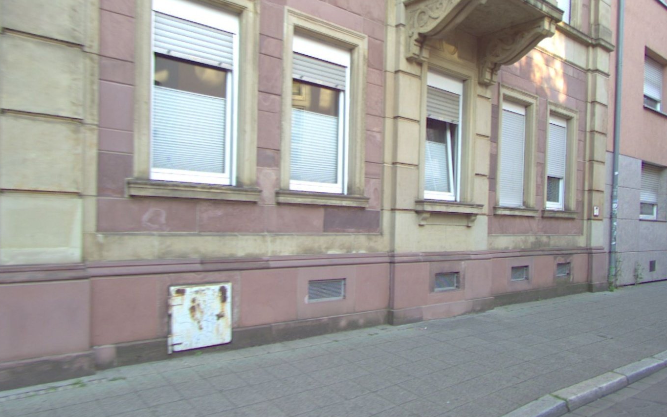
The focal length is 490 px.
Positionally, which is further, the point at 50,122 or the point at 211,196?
the point at 211,196

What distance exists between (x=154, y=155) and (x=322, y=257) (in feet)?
7.35

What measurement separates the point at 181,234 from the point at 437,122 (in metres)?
5.12

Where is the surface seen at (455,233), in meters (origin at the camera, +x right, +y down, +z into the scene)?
(1.83, 0.38, 7.45)

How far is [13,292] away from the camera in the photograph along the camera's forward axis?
11.9ft

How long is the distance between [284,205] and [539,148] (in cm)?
587

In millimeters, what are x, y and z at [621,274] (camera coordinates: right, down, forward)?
(6595, 1459, 11596)

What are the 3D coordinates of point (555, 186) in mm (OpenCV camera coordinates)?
(4677, -437, 10671)

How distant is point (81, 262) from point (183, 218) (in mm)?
1079

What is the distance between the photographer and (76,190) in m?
4.01

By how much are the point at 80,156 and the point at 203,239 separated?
1.38m

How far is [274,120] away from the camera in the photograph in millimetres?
5522

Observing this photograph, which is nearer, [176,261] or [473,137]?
[176,261]

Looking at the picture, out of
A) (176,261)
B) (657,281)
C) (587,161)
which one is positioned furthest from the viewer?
(657,281)

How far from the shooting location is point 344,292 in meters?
6.12

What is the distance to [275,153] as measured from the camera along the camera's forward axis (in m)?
5.51

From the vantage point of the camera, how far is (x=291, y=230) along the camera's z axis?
221 inches

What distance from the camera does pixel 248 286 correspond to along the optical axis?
16.9 feet

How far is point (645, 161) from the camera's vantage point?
12.5 m

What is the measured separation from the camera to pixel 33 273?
3720 millimetres

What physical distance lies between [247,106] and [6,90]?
2.29m

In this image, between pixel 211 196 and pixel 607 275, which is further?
pixel 607 275

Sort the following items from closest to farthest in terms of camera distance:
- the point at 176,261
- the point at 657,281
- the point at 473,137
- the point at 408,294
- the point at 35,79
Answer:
the point at 35,79 → the point at 176,261 → the point at 408,294 → the point at 473,137 → the point at 657,281
